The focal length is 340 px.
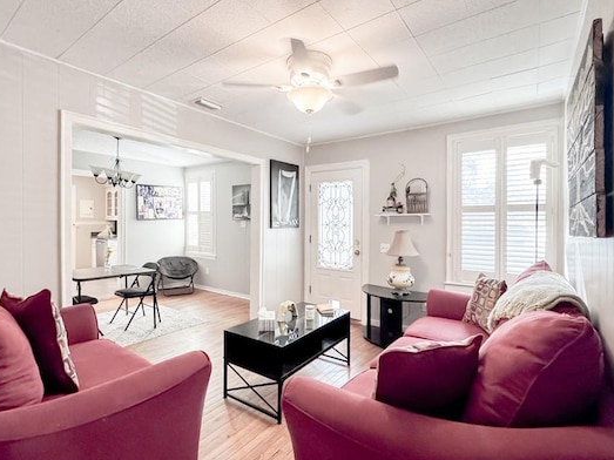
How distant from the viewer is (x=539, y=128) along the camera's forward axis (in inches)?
141

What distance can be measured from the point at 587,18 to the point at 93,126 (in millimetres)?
3363

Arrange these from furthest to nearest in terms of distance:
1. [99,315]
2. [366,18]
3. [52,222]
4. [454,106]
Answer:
[99,315]
[454,106]
[52,222]
[366,18]

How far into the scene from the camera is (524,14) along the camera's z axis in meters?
2.11

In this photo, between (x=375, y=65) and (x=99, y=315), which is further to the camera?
(x=99, y=315)

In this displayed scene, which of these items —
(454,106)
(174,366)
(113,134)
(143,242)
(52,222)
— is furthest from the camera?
(143,242)

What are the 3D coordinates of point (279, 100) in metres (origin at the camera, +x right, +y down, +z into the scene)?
(-0.27, -1.24, 3.33)

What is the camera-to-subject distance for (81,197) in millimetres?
5806

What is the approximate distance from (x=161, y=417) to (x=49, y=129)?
2.32 meters

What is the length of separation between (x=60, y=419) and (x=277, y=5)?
2.16 meters

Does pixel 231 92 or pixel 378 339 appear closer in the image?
pixel 231 92

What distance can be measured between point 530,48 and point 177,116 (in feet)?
9.68

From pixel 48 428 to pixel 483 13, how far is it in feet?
9.34

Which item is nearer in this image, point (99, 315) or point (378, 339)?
point (378, 339)

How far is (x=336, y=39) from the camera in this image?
227cm

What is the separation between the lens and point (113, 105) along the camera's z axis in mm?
2865

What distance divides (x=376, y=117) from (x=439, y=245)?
5.34ft

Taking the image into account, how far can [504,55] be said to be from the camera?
8.52ft

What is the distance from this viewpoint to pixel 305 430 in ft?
4.11

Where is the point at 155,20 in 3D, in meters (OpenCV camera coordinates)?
(-0.92, -1.26, 2.05)

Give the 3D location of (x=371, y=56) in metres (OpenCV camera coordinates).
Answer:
(0.45, -1.23, 2.52)

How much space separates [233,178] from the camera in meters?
6.19

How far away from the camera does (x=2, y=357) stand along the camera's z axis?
1.06 m
